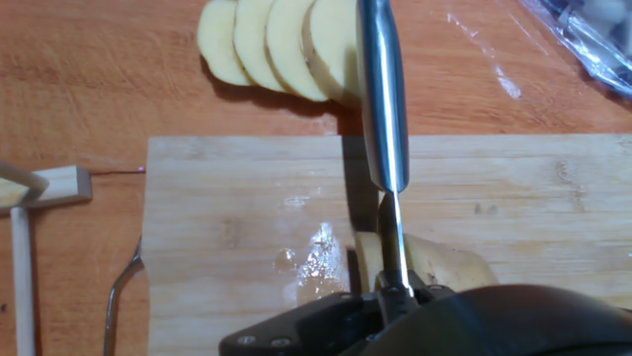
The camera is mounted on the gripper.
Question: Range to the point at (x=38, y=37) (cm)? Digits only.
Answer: 31.8

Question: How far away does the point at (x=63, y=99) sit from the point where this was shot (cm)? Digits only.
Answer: 30.8

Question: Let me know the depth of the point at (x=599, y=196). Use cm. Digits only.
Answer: 29.9

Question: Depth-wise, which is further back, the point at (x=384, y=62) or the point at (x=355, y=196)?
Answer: point at (x=355, y=196)

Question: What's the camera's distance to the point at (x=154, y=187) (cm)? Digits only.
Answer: 28.1

